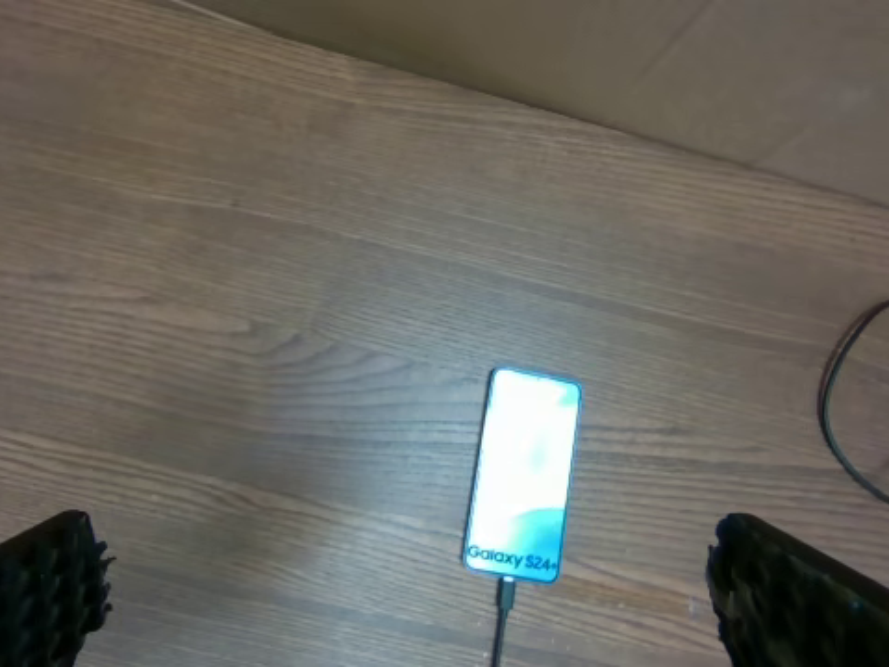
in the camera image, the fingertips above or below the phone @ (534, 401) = below
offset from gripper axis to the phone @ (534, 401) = 116mm right, 190mm down
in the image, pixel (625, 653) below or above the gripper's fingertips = below
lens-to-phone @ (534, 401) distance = 486mm
